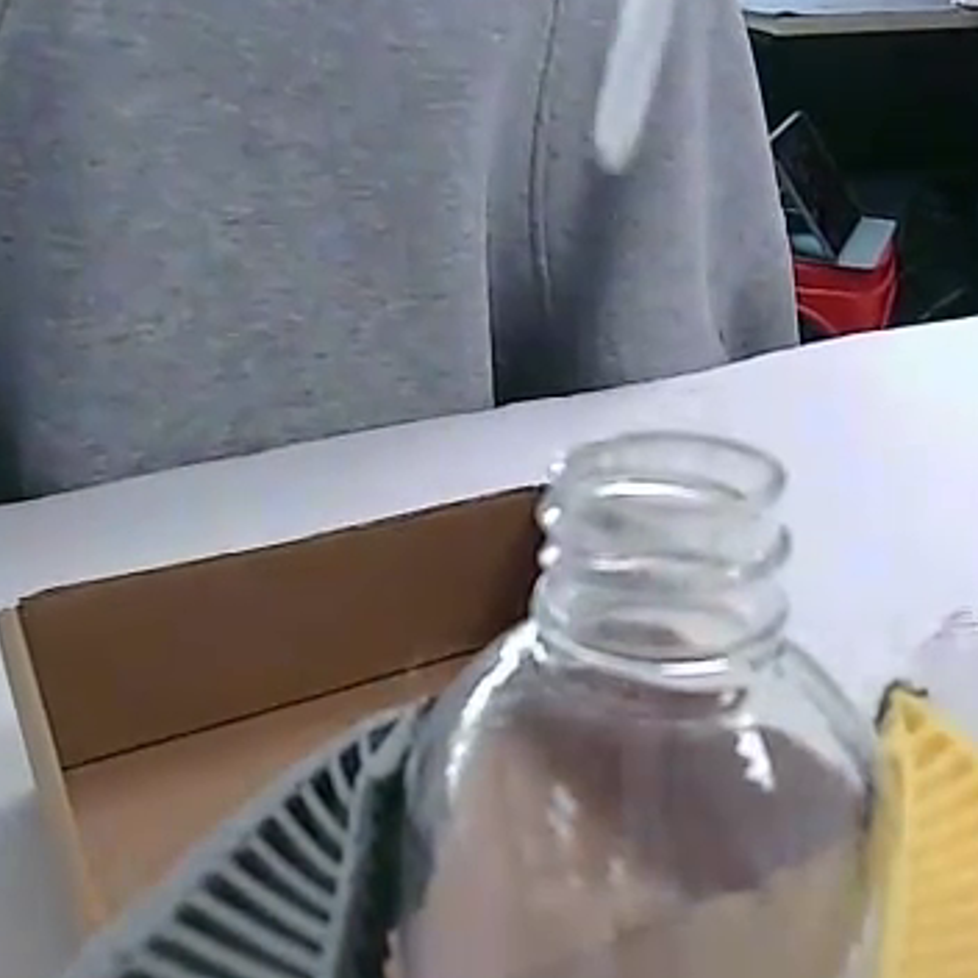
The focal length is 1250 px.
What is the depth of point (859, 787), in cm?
10.5
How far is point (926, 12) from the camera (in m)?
2.01
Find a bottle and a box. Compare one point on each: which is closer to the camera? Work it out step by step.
Bottle: pixel (643, 784), depth: about 10.0 cm
Box: pixel (168, 687), depth: about 33.2 cm
Comparison: 10.0 < 33.2
Closer: bottle
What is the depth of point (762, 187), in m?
0.60
